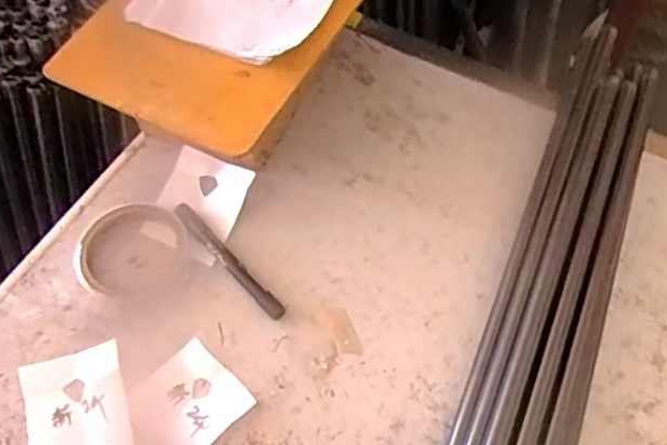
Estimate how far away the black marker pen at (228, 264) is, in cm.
54.5
